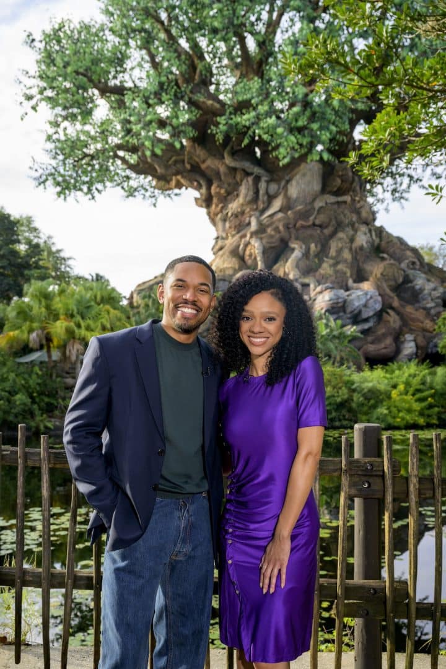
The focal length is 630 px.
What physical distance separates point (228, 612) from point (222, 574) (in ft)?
0.49

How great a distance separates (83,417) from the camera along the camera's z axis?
247cm

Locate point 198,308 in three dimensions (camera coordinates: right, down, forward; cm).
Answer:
(-10, -11, 269)

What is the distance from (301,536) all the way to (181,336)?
96cm

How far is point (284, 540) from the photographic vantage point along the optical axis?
240 centimetres

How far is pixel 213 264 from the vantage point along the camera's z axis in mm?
23047

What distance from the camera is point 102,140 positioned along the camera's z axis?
874 inches

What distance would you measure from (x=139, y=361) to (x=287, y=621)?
1.16 metres

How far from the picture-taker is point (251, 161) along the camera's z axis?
22.6m

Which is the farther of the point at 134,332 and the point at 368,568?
the point at 368,568

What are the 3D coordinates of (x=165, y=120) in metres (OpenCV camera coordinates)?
(-1.85, -6.83, 20.19)

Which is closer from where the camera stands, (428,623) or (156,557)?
(156,557)

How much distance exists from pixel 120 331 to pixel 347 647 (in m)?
3.42

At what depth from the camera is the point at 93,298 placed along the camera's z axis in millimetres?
18797

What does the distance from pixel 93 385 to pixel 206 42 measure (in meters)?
20.7

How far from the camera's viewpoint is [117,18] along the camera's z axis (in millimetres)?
20172

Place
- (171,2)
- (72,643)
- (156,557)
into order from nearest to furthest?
(156,557), (72,643), (171,2)

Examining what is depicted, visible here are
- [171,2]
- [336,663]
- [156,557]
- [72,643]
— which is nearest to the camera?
[156,557]

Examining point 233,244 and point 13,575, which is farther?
point 233,244

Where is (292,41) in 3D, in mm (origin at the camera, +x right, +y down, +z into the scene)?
(1972, -8359, 18078)

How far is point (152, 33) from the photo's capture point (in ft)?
66.1

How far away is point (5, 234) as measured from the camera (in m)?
26.6

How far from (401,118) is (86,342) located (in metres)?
13.0
